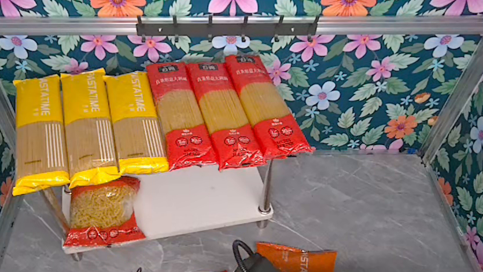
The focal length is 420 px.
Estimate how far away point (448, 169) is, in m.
1.19
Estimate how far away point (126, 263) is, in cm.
101.2
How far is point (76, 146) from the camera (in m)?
0.73
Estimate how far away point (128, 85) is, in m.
0.84
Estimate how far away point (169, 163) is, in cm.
71.6
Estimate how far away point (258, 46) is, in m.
1.01
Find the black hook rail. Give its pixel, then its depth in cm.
(174, 29), 93.6 cm
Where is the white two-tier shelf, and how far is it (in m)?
(171, 203), 1.024 m
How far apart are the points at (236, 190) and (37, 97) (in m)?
0.50
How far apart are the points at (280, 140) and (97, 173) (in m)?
0.32
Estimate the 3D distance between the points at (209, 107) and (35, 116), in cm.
32.1
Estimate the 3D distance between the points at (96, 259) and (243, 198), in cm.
38.9
